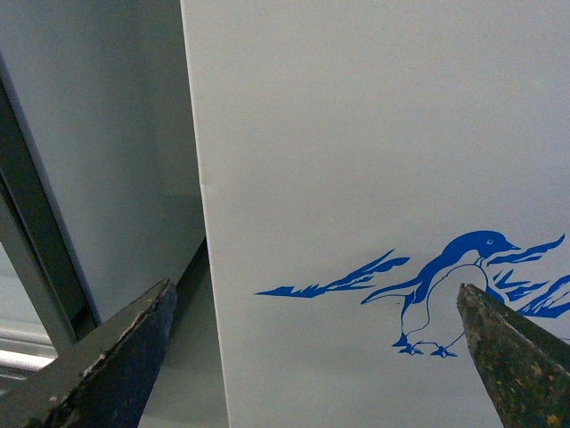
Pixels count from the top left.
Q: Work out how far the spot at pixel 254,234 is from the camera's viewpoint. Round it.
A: It's 10in away.
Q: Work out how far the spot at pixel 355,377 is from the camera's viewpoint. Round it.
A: It's 12in away.
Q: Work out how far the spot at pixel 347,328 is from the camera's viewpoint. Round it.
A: It's 11in away.
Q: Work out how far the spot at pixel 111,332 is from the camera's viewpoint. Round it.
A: It's 3in away.
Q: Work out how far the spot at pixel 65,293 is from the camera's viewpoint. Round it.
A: It's 17in away.
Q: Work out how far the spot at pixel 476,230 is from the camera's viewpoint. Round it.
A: It's 9in away.
